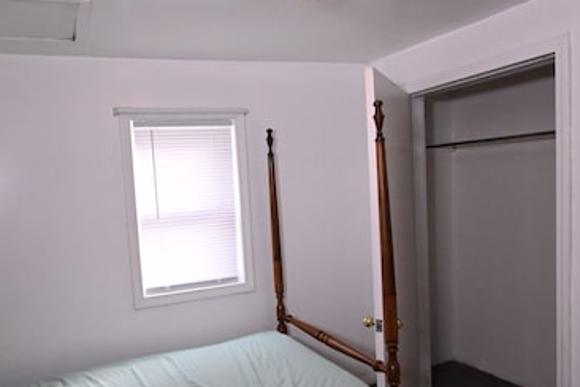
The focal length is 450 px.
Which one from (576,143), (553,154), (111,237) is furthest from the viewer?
(553,154)

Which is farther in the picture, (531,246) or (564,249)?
(531,246)

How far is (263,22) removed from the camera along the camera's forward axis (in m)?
2.28

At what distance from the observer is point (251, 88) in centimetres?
296

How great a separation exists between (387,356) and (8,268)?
6.49 feet

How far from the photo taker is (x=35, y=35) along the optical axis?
2.09 meters

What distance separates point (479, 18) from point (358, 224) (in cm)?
146

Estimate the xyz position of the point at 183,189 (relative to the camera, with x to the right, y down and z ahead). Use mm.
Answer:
(-675, -20, 2762)

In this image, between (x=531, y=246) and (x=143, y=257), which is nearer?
(x=143, y=257)

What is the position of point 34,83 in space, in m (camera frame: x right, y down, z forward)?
(-1.40, -0.60, 2.36)

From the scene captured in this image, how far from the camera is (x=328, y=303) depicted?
3189 mm

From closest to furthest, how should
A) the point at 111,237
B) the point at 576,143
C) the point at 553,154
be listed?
the point at 576,143, the point at 111,237, the point at 553,154

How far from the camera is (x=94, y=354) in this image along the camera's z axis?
2.45 metres

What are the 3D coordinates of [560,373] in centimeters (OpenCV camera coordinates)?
(122, 83, 218)

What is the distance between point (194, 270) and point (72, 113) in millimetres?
1172

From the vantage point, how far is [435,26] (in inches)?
101

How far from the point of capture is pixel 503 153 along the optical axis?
3.38 m

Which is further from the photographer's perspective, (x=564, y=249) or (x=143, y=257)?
(x=143, y=257)

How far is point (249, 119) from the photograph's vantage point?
116 inches

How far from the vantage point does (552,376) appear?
3.12 meters

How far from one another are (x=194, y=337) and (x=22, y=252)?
1.13 meters

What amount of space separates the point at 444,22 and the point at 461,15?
0.37 feet

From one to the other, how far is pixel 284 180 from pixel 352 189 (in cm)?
55
